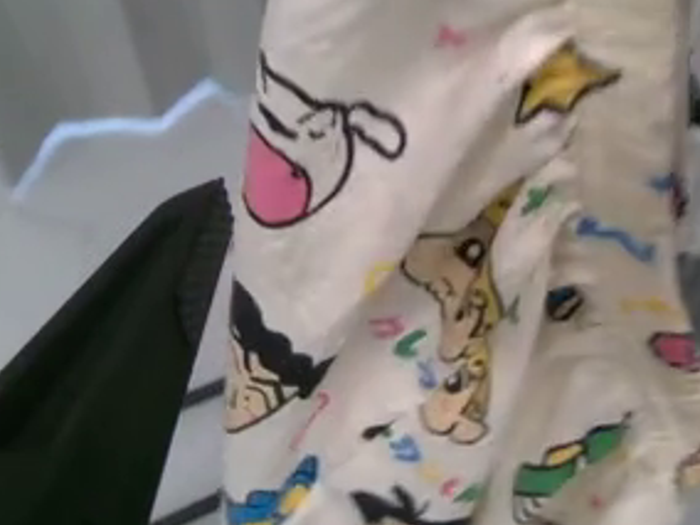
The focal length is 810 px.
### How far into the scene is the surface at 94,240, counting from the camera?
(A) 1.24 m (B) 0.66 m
A

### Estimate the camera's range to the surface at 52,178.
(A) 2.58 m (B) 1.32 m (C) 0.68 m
B

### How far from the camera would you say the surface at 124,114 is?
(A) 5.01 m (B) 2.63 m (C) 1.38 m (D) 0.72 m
C

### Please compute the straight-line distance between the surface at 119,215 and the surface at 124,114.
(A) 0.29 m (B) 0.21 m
B

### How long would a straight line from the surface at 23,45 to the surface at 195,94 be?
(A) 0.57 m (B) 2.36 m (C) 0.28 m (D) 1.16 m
C

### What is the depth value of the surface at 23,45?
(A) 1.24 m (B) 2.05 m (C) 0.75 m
A

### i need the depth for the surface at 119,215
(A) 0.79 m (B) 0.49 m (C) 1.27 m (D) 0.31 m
C

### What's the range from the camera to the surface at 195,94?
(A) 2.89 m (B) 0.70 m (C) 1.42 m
C

